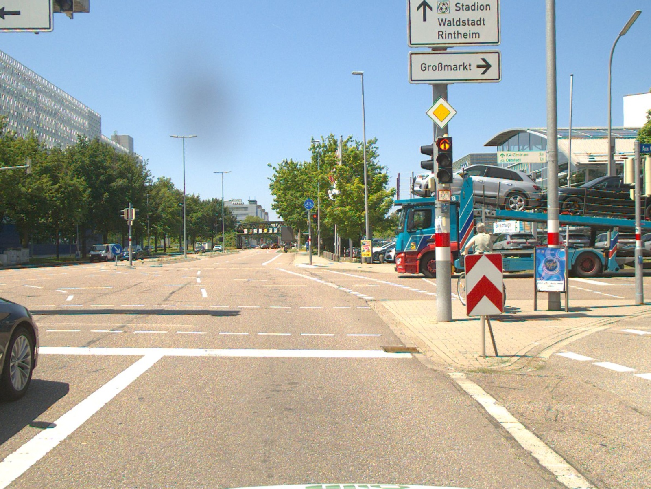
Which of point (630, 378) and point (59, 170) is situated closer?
point (630, 378)

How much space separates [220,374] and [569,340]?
5.51 m

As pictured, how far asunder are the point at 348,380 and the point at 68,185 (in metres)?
71.3

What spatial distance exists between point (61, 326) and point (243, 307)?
4.28 m

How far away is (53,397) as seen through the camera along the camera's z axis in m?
6.29

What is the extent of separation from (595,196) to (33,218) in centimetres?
5946

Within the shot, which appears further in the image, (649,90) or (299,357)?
(649,90)

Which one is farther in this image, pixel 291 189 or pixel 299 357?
pixel 291 189

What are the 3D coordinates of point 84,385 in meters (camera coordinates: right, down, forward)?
(-2.50, 1.39, 6.81)

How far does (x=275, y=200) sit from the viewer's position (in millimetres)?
71899

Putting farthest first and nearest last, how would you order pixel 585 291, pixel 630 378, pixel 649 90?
pixel 649 90 → pixel 585 291 → pixel 630 378

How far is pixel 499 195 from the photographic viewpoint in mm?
24330

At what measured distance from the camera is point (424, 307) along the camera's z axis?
47.2 feet

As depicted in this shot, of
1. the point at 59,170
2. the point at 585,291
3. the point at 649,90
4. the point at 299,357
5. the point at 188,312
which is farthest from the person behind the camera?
the point at 59,170

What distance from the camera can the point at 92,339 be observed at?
9.92 m

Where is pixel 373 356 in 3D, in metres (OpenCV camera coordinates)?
(0.63, 1.41, 8.73)

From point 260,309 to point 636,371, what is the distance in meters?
8.15

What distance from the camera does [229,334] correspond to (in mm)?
10557

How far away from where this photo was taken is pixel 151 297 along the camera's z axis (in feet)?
56.3

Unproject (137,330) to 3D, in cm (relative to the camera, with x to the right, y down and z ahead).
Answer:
(-312, 136, 1087)

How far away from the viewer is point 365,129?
120 feet

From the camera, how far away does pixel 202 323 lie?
1172cm

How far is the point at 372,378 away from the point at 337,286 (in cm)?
1349
